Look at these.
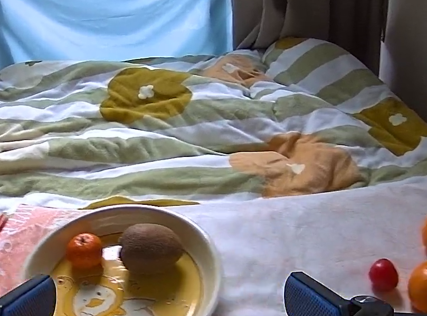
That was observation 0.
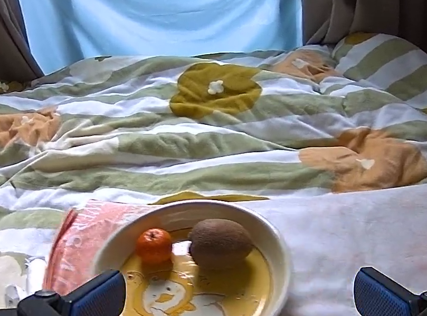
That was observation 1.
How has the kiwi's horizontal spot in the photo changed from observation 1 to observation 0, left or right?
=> left
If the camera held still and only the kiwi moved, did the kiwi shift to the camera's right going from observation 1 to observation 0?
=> no
